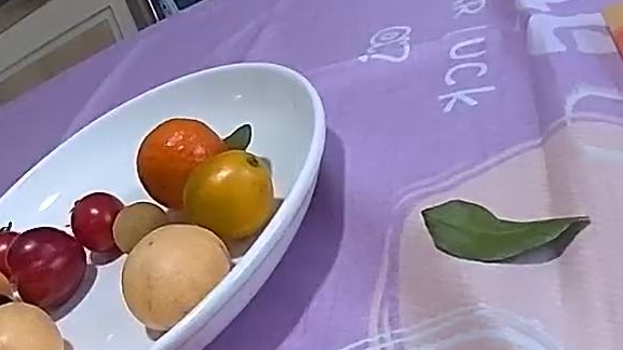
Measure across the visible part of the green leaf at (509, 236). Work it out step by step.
Real size ≈ 5.2 cm
Endpoints: (425, 225), (568, 245)
Apparent size = √((568 - 425)² + (245 - 225)²) = 144 px
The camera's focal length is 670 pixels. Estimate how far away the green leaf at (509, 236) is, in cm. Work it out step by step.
Distance = focal length × real size / apparent size = 670 × 5.2 / 144 = 24.2 cm
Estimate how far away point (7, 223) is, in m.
0.40
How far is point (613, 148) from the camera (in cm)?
23.5
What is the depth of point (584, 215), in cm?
21.8
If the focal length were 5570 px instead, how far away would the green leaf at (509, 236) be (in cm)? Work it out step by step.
Distance = focal length × real size / apparent size = 5570 × 5.2 / 144 = 201.1 cm
